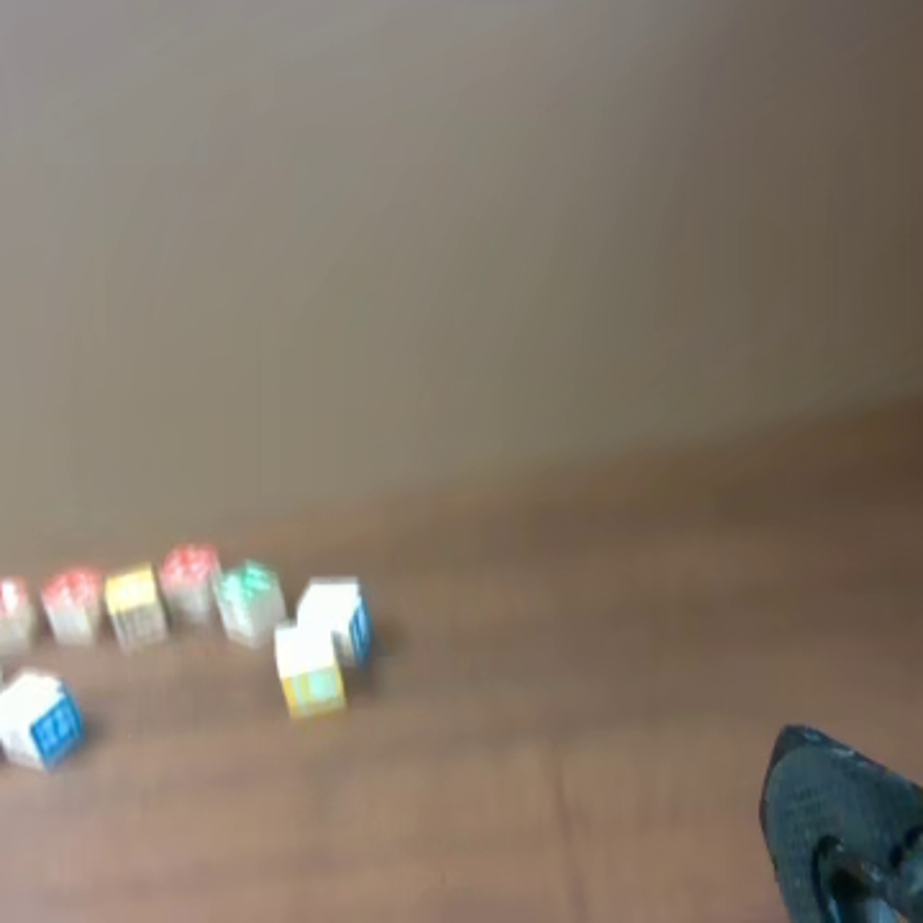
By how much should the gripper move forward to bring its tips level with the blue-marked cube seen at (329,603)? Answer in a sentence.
The along-axis distance from the fingertips to the blue-marked cube seen at (329,603) works out to 32.3 cm.

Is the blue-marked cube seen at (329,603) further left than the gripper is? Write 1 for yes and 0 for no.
1

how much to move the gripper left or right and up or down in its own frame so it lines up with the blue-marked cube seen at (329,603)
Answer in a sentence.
The in-plane displacement from the gripper axis to the blue-marked cube seen at (329,603) amounts to 2.2 cm left and 19.8 cm down.

